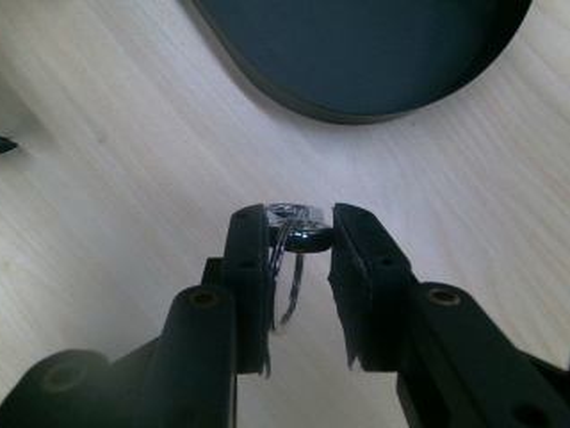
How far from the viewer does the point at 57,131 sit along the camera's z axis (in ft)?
0.634

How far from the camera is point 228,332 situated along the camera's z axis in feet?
0.205

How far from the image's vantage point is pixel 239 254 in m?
0.082

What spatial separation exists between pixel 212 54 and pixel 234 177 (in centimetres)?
6.4

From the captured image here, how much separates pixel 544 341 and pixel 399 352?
189mm

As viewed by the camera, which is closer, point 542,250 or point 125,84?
point 125,84

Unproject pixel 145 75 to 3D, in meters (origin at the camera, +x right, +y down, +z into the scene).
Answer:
(-0.072, -0.071, 0.195)

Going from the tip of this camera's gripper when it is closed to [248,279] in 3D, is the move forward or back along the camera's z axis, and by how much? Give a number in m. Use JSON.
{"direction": "back", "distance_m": 0.037}

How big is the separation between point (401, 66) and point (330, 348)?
0.503ft

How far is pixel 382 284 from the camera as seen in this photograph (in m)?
0.077

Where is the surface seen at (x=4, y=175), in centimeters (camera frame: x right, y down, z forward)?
(-14.6, -2.0, 19.2)

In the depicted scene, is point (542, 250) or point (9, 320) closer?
point (9, 320)

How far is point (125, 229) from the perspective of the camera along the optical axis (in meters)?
0.198

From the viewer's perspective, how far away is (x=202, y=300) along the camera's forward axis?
0.073m

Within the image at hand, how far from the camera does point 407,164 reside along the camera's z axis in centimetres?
20.8

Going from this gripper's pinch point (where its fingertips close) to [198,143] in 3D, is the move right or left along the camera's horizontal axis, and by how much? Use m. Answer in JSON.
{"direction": "left", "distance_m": 0.048}

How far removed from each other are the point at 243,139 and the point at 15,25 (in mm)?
130

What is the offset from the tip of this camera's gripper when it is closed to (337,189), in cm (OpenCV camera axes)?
(2.4, -1.9, 9.3)

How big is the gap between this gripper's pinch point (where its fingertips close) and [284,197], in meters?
0.092

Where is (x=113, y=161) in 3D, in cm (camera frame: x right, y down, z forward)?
(-8.9, -2.7, 19.6)

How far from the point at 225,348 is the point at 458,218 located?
185mm

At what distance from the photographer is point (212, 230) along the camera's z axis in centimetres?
20.1

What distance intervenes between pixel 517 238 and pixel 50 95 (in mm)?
258

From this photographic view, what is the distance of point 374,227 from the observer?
94 millimetres
